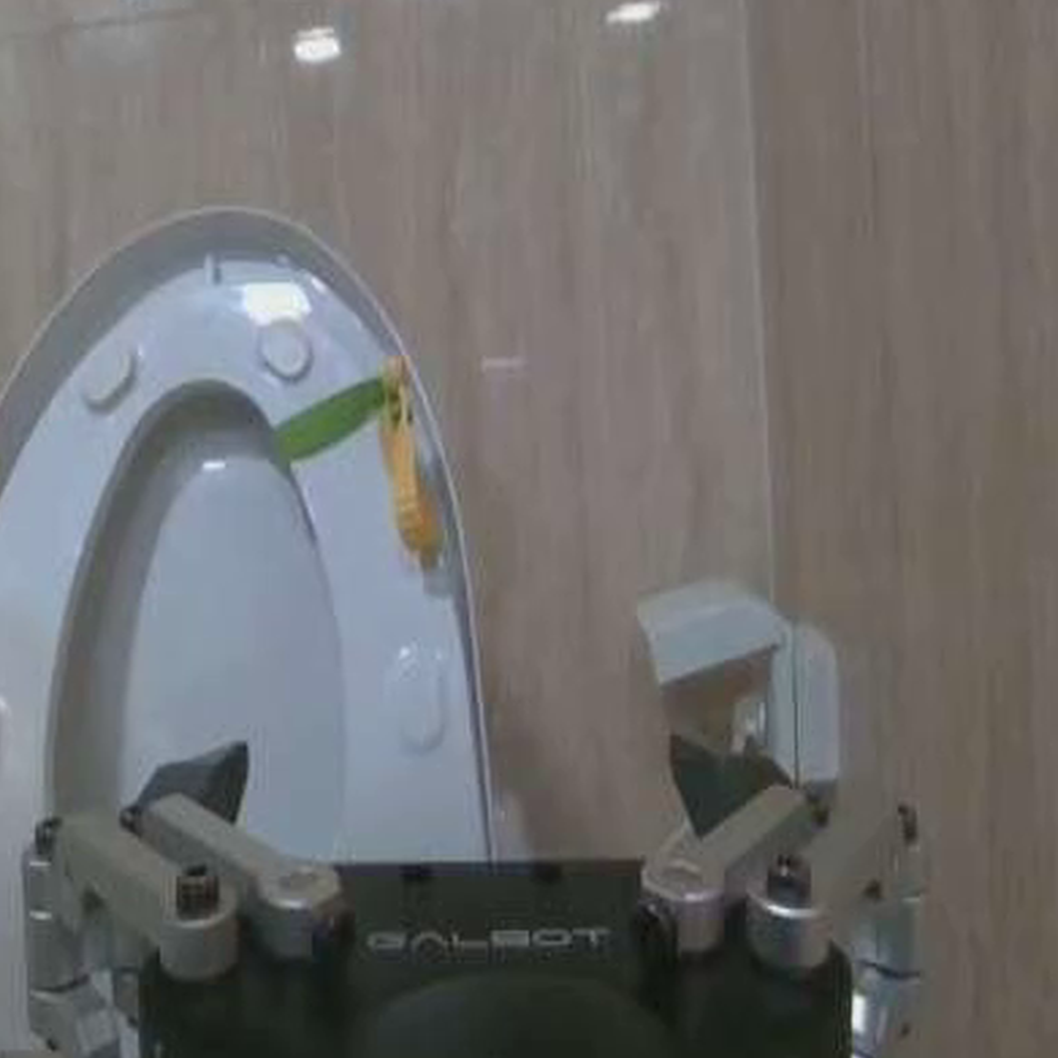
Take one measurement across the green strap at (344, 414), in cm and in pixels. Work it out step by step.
Physical size ≈ 7.6 cm
Edges: (281, 446), (383, 395)
Apparent size = √((383 − 281)² + (446 − 395)²) = 114 px
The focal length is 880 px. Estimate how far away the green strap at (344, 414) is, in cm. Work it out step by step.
Distance = focal length × physical size ÷ apparent size = 880 × 7.6 ÷ 114 = 58.7 cm
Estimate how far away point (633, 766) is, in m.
0.888
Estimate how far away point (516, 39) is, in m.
0.884
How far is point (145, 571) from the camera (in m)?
0.644
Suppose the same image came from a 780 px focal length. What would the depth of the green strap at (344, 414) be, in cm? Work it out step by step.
Distance = focal length × physical size ÷ apparent size = 780 × 7.6 ÷ 114 = 52.0 cm
